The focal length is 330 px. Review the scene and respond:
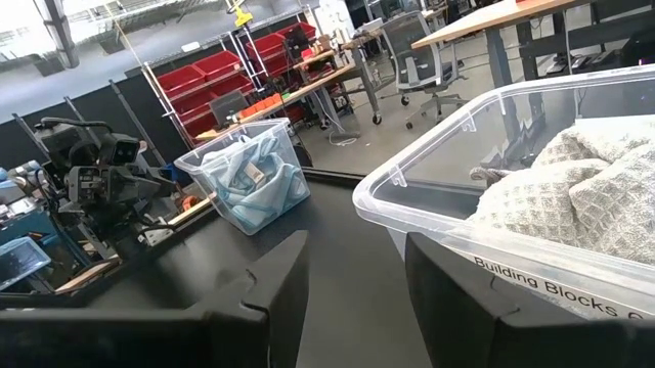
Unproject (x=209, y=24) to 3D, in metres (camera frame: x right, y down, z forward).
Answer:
(-1.696, -2.314, 4.689)

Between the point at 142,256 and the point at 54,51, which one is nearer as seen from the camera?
the point at 142,256

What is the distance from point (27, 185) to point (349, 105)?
3.799 metres

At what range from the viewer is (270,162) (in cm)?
57.3

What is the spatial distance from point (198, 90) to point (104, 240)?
14.324 feet

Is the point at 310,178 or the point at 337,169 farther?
the point at 337,169

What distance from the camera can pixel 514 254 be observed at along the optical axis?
0.425 feet

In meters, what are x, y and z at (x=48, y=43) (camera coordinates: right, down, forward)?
(-3.428, -1.748, 4.013)

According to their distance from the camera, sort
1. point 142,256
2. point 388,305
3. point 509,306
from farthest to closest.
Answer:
point 142,256 > point 388,305 > point 509,306

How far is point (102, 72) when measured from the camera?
429.6 cm

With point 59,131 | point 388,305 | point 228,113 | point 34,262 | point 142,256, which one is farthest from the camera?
point 228,113

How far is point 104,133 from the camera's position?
0.565 metres

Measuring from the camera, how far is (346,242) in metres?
0.445

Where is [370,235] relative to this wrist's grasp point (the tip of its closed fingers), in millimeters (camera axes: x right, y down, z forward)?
(46, 47, 327)

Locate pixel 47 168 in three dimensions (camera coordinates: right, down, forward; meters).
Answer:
(-0.482, -0.030, 0.562)

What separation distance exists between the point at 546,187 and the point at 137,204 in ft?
2.349

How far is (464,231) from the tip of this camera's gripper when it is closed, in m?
0.062

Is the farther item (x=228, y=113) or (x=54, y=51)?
(x=54, y=51)

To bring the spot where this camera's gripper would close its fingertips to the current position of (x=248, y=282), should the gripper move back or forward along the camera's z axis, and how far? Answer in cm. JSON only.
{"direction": "back", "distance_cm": 4.1}

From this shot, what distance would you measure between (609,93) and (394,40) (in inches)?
127.18

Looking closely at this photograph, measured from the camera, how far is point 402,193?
227 mm

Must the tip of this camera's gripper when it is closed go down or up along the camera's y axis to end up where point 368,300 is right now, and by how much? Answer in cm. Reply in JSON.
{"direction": "down", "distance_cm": 9.8}

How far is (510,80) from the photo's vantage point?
7.076 feet

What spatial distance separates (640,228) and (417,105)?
4.174m

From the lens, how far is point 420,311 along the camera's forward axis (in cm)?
9.2

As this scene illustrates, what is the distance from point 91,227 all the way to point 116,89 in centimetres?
447.3

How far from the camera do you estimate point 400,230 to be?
0.586 ft
